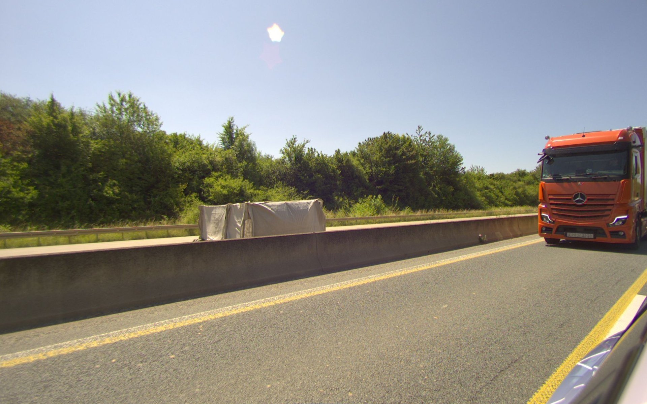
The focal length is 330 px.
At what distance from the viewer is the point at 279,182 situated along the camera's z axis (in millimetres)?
36069

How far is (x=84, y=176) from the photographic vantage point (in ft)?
82.8

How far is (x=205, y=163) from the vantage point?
30224 mm

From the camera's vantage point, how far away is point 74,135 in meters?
25.0

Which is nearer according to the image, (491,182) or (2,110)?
(2,110)

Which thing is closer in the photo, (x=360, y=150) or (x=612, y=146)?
(x=612, y=146)

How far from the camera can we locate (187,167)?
3011 centimetres

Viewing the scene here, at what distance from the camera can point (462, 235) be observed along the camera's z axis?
11.5m

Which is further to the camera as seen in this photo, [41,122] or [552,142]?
[41,122]

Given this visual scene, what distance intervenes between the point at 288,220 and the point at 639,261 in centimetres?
890

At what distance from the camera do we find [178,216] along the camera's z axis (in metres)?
26.9

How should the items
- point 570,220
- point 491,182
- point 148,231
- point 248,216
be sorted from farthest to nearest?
point 491,182
point 148,231
point 570,220
point 248,216

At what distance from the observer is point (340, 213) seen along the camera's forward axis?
33386mm

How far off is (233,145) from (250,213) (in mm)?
28789

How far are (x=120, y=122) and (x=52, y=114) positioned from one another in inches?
216

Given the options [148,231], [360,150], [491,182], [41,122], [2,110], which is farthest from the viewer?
[491,182]

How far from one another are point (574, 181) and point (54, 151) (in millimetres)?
31586

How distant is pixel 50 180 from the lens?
73.2 ft

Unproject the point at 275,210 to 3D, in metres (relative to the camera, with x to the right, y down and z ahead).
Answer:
(-1.23, 0.33, 9.48)

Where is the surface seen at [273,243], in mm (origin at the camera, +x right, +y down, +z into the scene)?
(-892, 866, 6559)

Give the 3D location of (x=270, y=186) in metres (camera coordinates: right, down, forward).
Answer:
(-5.30, -1.25, 36.59)

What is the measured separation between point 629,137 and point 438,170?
5027cm

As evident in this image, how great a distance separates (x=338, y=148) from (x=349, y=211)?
9.80 meters
